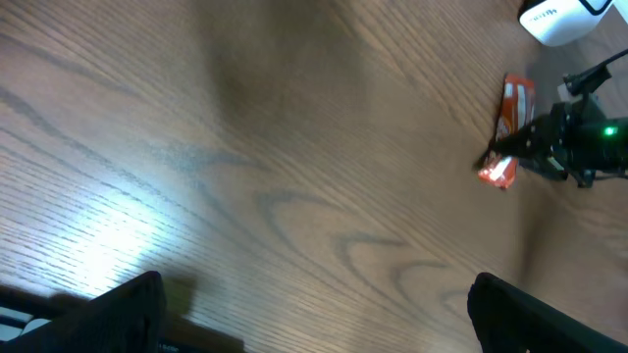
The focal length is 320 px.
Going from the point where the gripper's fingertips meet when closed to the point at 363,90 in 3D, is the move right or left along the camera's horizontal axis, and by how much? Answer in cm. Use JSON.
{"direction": "right", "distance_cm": 5.8}

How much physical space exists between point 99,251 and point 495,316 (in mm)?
335

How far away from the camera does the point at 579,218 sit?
0.571 m

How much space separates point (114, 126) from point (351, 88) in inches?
9.86

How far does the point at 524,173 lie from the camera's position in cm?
50.4

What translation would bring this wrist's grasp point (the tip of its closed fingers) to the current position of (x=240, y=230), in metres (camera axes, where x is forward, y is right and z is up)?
(0.252, -0.081, -0.025)

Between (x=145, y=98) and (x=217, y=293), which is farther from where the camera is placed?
(x=217, y=293)

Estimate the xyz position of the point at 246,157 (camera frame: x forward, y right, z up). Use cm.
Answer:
(34.0, -7.4, 2.1)

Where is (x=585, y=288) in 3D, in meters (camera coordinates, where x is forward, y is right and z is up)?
(0.603, 0.515, -0.213)

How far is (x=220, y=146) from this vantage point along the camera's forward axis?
1.080 ft

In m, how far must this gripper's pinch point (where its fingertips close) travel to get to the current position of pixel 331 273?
0.312

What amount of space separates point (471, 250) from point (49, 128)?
533 mm

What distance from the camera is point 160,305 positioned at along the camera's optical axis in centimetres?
9.5

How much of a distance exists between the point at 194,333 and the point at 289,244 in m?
0.139

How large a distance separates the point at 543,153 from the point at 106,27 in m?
0.468

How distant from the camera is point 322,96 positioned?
364 millimetres

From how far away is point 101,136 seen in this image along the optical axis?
290 mm

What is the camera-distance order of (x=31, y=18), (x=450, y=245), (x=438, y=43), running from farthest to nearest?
(x=450, y=245) → (x=438, y=43) → (x=31, y=18)

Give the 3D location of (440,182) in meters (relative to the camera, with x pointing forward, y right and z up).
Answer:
(0.441, 0.172, -0.008)

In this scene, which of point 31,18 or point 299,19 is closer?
point 31,18

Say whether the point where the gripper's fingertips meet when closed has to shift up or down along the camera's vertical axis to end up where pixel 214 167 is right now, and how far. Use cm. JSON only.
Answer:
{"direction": "up", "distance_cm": 4.4}

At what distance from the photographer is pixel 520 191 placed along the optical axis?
1.655 feet

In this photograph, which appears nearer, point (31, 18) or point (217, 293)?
point (31, 18)

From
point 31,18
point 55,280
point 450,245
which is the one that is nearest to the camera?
point 31,18

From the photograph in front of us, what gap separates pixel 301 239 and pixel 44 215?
0.811 ft

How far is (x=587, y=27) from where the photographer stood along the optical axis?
430 mm

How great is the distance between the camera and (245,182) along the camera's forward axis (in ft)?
1.126
